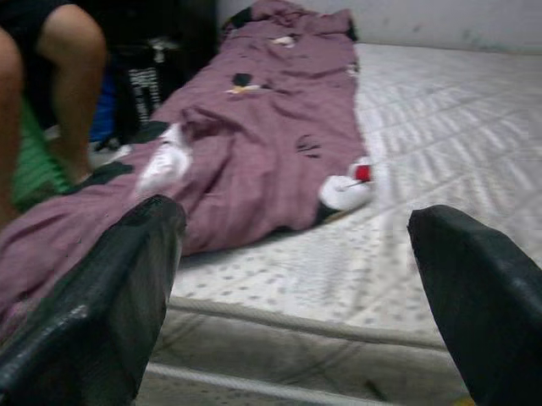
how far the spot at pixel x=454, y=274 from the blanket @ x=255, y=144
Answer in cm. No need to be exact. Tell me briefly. I get 37 cm.
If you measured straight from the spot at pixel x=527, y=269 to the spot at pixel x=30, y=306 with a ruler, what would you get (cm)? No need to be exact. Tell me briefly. I get 38 cm.
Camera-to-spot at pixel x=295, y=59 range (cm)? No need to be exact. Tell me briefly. 97 cm from the camera.
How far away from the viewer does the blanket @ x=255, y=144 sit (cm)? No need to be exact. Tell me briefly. Maybe 43 cm.
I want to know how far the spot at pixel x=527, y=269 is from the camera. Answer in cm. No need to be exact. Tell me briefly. Close to 6 cm.
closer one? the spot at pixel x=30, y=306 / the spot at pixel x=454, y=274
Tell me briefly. The spot at pixel x=454, y=274, it seems.
